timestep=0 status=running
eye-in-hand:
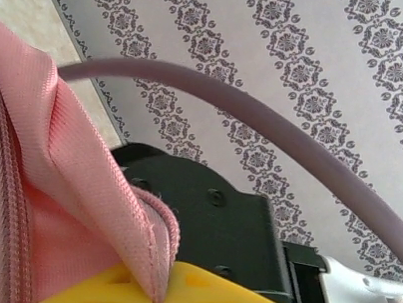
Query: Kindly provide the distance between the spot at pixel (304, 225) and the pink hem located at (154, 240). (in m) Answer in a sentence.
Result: My estimate is 0.752 metres.
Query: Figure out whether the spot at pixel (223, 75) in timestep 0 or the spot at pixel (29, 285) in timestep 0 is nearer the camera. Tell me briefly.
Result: Closer: the spot at pixel (29, 285) in timestep 0
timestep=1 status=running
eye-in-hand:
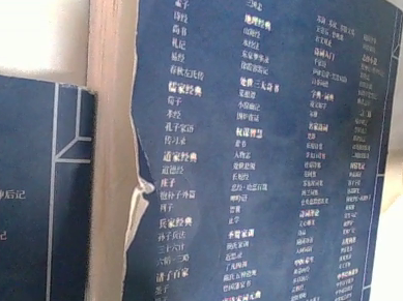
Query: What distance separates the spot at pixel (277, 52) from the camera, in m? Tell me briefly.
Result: Maybe 0.131 metres.
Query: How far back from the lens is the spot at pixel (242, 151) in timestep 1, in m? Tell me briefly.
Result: Roughly 0.125 metres from the viewpoint.
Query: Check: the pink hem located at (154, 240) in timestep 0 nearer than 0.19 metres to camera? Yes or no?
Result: Yes.
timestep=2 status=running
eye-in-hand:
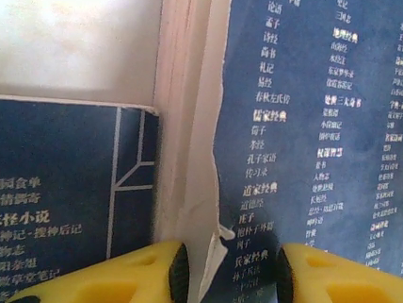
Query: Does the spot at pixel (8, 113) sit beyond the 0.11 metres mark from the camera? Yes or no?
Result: No.
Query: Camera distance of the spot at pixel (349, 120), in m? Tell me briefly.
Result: 0.105 metres.
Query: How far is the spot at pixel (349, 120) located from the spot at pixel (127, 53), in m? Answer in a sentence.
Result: That's roughly 0.065 metres.
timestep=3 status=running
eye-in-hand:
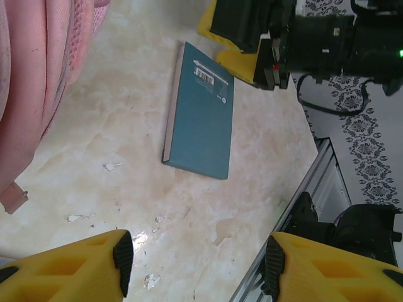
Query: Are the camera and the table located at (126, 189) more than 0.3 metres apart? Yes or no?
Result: No.
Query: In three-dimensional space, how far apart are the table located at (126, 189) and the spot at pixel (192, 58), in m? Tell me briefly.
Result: Roughly 0.170 metres in a straight line.
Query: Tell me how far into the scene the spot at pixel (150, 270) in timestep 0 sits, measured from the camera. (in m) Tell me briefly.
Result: Looks like 0.076 metres.
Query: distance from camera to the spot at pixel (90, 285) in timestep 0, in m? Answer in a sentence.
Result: The spot at pixel (90, 285) in timestep 0 sits about 0.076 metres away.
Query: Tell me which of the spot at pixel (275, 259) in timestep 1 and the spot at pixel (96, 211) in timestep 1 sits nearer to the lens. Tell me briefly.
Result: The spot at pixel (96, 211) in timestep 1.
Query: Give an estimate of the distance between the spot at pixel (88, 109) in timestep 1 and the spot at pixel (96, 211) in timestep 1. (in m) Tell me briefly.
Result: 0.026 metres
